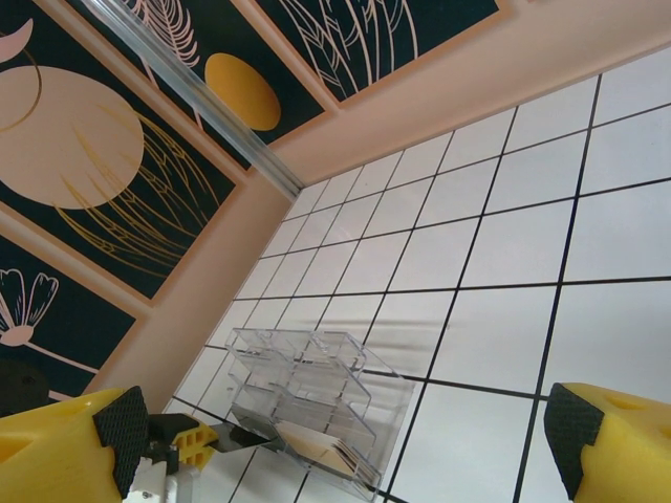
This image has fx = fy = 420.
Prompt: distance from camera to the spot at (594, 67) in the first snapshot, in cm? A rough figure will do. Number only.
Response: 49

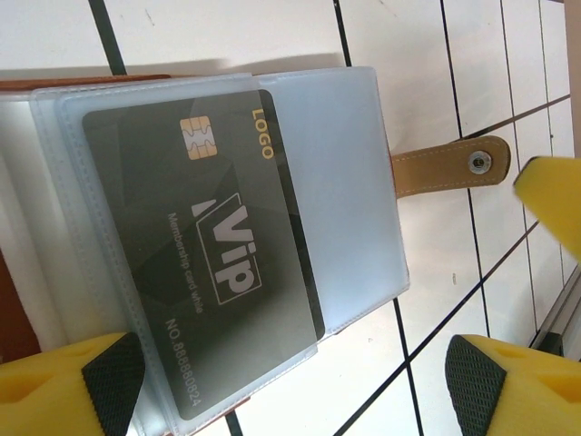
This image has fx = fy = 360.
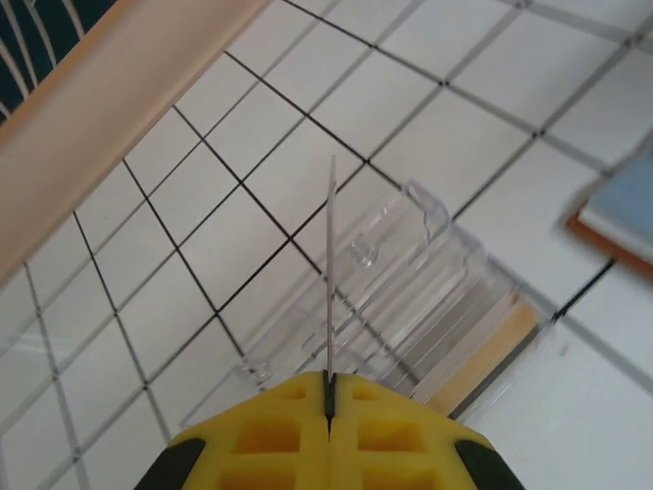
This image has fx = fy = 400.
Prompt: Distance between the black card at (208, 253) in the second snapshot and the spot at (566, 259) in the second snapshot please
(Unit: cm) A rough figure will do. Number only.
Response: 45

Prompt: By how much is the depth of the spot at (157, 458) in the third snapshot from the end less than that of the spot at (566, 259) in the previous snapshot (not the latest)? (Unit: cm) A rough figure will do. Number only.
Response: 11

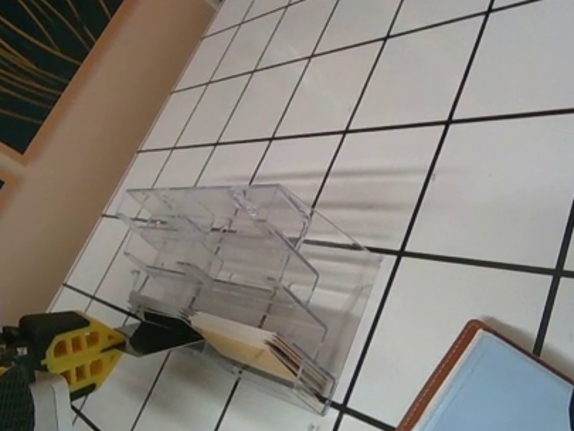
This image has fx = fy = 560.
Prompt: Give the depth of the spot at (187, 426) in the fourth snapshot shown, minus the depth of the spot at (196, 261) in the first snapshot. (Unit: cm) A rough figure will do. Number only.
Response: -42

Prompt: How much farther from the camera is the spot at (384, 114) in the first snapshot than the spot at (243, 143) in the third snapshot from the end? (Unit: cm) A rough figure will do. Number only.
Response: 61

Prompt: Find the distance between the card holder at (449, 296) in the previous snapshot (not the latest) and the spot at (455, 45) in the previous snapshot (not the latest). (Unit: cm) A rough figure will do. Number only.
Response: 24

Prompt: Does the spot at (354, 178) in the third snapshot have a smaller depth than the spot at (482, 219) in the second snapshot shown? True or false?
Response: false

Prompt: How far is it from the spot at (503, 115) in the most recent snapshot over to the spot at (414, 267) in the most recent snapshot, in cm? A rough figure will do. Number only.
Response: 11

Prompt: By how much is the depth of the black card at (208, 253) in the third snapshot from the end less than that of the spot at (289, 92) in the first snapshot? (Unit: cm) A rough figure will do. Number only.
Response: 68

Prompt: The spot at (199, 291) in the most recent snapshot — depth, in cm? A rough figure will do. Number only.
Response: 43

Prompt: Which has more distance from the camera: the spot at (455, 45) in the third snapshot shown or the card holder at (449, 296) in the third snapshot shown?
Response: spot at (455, 45) in the third snapshot shown

